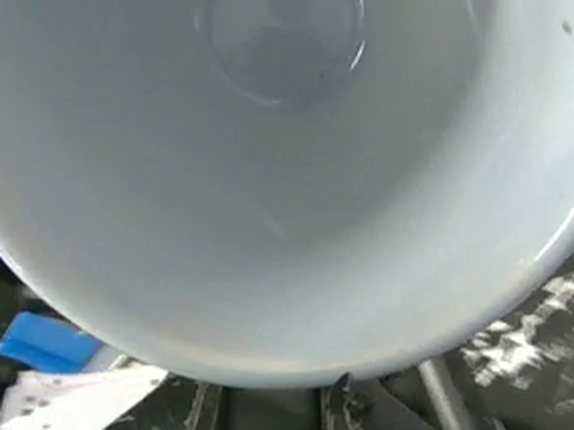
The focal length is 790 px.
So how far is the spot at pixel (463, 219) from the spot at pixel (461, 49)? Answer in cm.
It comes to 2.7 cm.
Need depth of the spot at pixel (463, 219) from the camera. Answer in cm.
Depth: 11.0 cm.
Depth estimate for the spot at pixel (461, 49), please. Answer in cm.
It's roughly 12.0 cm from the lens.
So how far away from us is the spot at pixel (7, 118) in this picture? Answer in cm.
It's 10.8 cm away.
